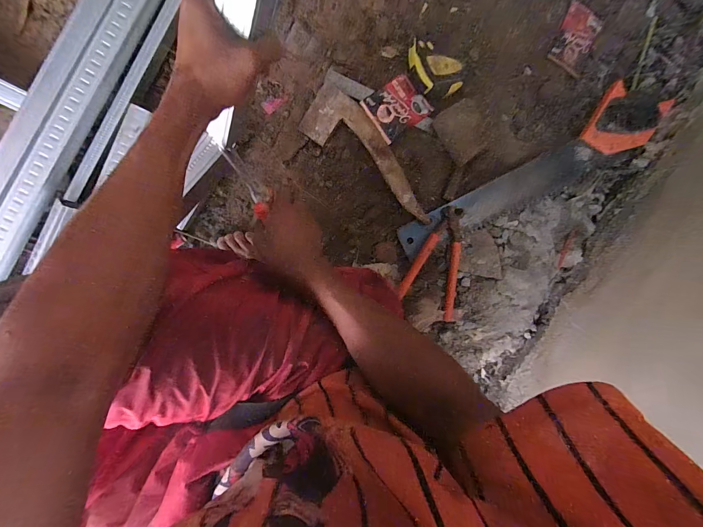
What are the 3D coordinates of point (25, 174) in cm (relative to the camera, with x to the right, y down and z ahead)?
(-48.2, -13.2, 48.4)

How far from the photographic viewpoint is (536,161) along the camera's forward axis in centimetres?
61.6

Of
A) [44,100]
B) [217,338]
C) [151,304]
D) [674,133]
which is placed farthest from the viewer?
[674,133]

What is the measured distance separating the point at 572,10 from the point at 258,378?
81.3 centimetres

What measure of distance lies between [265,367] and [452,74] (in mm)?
560

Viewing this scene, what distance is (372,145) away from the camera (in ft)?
1.881

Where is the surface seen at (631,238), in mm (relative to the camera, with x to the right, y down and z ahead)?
(487, -44, 569)

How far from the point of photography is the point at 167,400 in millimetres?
290

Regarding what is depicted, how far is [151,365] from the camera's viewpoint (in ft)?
0.899

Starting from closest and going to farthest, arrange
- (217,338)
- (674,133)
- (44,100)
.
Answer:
(217,338) < (44,100) < (674,133)

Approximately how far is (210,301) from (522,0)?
0.738m

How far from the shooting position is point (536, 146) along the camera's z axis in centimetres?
61.5

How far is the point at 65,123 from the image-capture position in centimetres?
48.2

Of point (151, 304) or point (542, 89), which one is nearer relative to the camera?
point (151, 304)

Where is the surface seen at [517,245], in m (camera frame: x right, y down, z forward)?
(0.323, -0.036, 0.638)

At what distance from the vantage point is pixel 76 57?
0.470 meters

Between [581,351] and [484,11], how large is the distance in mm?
624

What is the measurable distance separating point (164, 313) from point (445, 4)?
682mm

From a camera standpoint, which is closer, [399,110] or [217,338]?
[217,338]

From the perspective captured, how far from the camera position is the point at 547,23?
60.8 cm

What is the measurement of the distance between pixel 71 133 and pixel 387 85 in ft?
1.671

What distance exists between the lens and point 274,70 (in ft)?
1.892

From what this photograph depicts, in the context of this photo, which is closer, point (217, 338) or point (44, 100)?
point (217, 338)
